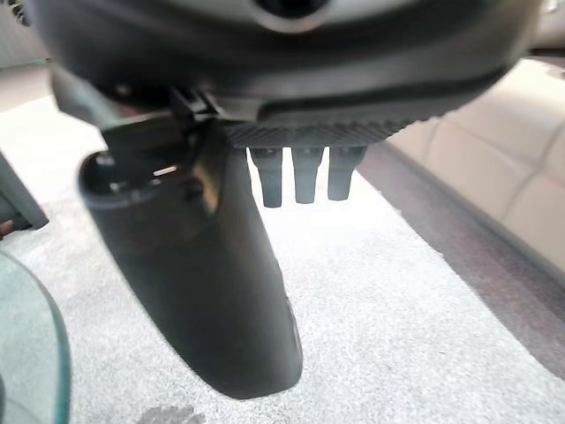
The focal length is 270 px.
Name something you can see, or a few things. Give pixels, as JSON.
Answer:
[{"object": "beige sofa", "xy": [494, 177]}]

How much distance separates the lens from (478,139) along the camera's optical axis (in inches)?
23.38

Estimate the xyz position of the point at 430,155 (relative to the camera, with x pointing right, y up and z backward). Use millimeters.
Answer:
(416, 182, -750)

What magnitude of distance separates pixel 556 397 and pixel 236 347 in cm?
55.9

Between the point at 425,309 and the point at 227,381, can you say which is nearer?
the point at 227,381

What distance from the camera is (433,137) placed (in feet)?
2.376

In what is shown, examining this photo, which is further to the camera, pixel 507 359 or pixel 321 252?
pixel 321 252

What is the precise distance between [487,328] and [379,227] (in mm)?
308

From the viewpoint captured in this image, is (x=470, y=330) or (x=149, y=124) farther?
(x=470, y=330)

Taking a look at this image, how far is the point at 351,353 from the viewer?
0.458m

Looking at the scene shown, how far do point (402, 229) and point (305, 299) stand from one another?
13.06 inches

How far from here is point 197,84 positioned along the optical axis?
49 mm

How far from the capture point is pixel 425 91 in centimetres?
4.9

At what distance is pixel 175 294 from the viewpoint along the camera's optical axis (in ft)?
0.210

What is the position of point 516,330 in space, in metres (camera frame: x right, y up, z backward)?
(0.415, -0.197, -0.468)

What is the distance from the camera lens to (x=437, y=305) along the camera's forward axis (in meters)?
0.519

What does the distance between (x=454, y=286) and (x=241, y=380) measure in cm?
60.2

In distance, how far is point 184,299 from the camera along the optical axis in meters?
0.065
